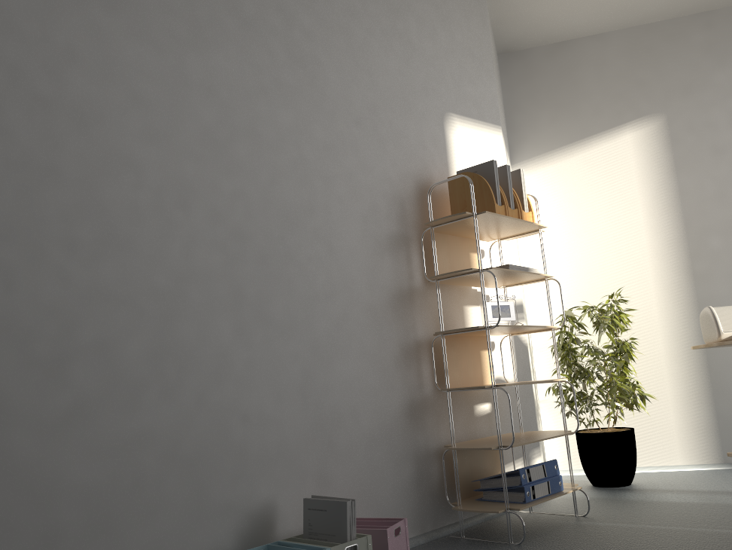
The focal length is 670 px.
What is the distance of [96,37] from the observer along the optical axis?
2.14 meters

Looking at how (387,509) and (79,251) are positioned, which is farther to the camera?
(387,509)

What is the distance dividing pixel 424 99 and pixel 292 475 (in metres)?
2.01

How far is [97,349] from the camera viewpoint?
1968mm

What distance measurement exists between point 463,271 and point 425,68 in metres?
1.25

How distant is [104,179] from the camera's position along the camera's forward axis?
208 centimetres

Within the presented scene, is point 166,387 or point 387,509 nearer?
point 166,387

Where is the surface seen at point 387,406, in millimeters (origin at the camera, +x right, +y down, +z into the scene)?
(90, 559, 2842)

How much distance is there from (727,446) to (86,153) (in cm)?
401

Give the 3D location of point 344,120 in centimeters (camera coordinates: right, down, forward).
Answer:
(-10, -69, 296)

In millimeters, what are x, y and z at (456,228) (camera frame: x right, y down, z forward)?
(428, -219, 3163)

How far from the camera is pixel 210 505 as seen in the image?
7.06 ft

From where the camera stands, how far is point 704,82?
176 inches

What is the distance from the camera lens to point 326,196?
110 inches

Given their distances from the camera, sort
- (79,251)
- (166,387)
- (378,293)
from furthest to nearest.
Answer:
(378,293) → (166,387) → (79,251)

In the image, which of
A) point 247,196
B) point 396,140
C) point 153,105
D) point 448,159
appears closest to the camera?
point 153,105

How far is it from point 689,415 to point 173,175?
11.7 ft

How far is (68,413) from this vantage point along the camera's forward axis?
1.88 metres

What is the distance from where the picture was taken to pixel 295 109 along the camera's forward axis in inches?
108

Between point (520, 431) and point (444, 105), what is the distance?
5.72 ft

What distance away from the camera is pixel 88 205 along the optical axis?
2.02m

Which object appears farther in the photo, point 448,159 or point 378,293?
point 448,159

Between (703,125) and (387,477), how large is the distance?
3283 mm
